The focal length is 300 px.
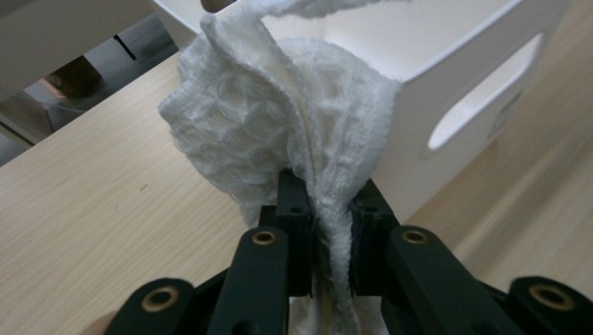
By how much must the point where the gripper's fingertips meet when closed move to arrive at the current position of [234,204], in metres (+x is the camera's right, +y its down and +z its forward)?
(-0.065, 0.025, 0.156)

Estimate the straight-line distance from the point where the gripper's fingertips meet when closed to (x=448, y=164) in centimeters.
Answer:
12.7

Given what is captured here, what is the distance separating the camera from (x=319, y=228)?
0.287 feet

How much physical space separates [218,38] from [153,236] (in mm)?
232

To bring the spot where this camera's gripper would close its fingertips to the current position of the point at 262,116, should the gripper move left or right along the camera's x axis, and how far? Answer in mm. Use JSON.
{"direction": "left", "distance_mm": 20}

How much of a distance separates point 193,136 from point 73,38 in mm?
1710

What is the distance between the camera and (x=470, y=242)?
20.5 cm

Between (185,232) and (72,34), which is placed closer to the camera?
(185,232)

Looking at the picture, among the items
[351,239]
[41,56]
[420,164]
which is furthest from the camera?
[41,56]

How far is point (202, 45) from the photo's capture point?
99mm

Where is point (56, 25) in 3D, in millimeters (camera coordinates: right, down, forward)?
(-1046, -621, 1313)

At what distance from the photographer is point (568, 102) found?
0.815 ft

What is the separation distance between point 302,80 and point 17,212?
0.41 metres

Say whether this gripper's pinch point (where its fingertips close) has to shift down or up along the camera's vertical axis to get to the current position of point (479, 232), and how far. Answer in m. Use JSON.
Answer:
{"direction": "down", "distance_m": 0.037}

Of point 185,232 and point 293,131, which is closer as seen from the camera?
point 293,131

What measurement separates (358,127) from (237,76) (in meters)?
0.04

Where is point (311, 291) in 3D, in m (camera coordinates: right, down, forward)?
(0.004, 0.033, 0.081)

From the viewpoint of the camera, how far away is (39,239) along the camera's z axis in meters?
0.30

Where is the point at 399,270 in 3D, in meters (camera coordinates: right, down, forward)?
(0.022, 0.022, 0.065)

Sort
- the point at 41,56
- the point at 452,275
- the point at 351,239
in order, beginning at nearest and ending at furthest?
the point at 452,275
the point at 351,239
the point at 41,56

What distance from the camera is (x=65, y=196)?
332mm

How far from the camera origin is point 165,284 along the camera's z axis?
6.0cm

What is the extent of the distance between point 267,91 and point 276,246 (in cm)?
4.6

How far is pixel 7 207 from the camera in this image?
34.4 centimetres

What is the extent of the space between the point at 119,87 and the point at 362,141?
2.04 meters

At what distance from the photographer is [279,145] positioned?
9.8 cm

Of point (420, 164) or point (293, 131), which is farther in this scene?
point (420, 164)
